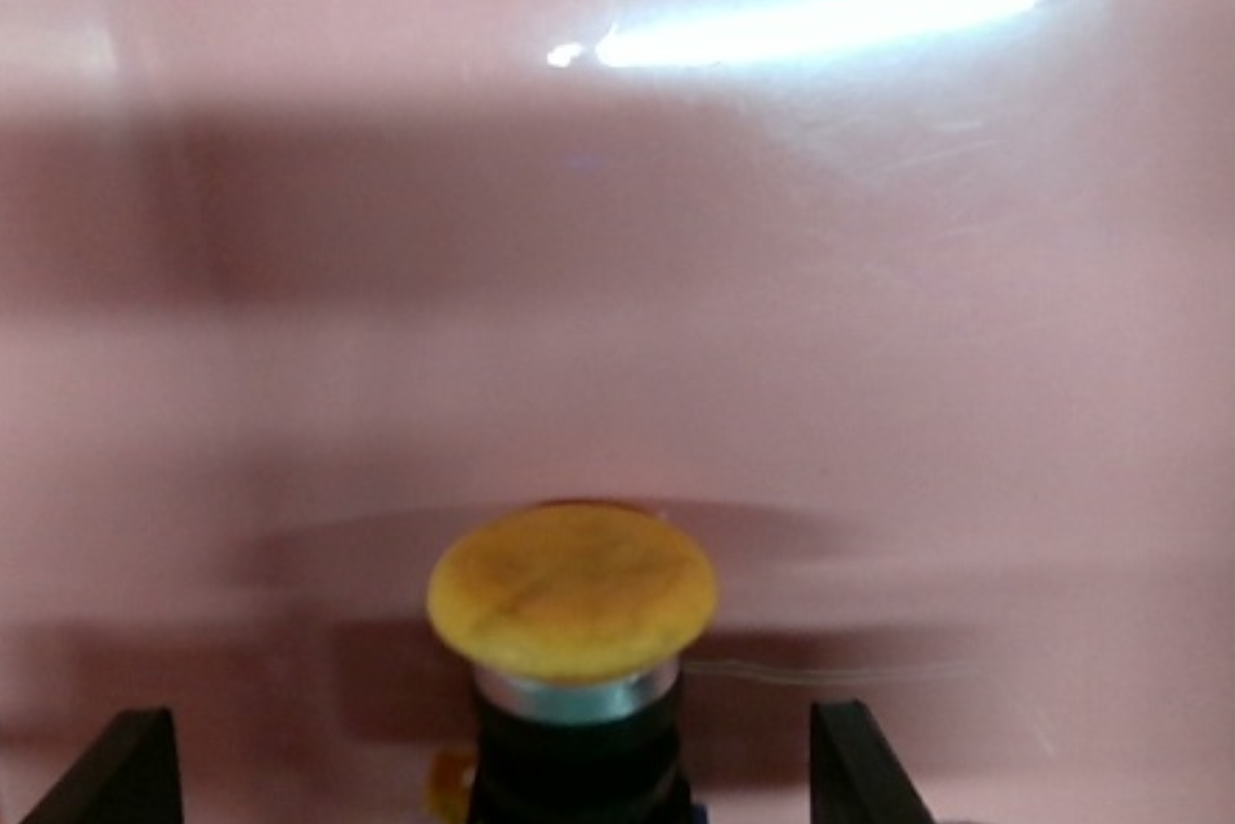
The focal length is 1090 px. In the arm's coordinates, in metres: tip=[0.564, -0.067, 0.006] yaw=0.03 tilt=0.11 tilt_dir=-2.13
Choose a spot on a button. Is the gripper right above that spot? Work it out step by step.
Button: at (571, 763)
Where the gripper would land: (499, 755)
Offset right in the image ~ 0.011 m
Offset up in the image ~ 0.009 m
Image right, in the arm's axes = (cos(yaw), sin(yaw)) = (cos(0.03), sin(0.03)) = (1.000, 0.030)
Image up, in the arm's axes = (-sin(yaw), cos(yaw)) = (-0.030, 1.000)
Move = offset right * image right + offset up * image up = 0.011 * (1.000, 0.030) + 0.009 * (-0.030, 1.000) = (0.011, 0.009) m
New position = tip + move = (0.564, -0.067) + (0.011, 0.009) = (0.575, -0.058) m
Distance to move = sqrt(0.011**2 + 0.009**2) = 0.014 m
Lined up (within 0.02 m)? 0.014 < 0.02, so yes
